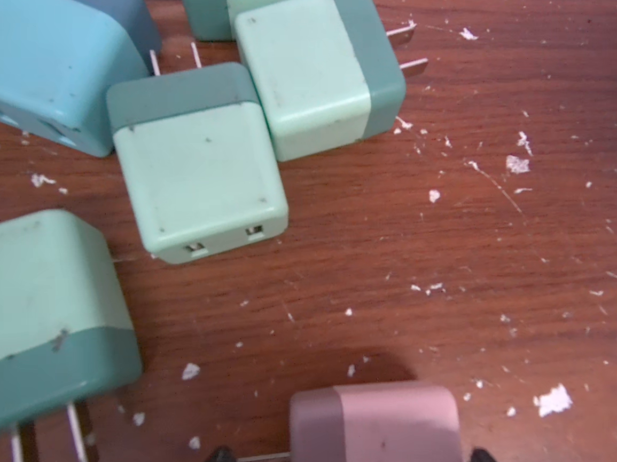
camera range to the pink plug seen at column 381, row 446: 8.3 centimetres.
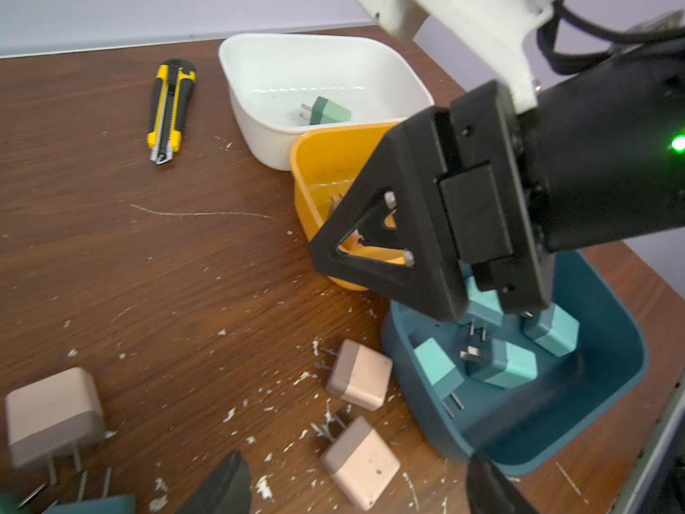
camera range to the spot at pixel column 389, row 336: 26.9 centimetres.
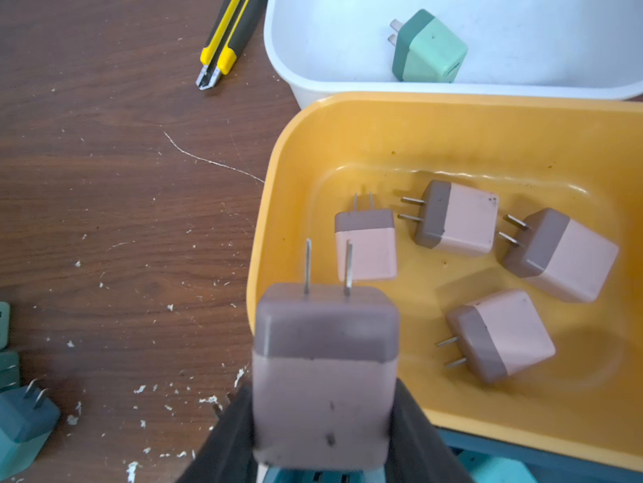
camera range to the pink plug seen at column 324, row 364: 7.9 centimetres.
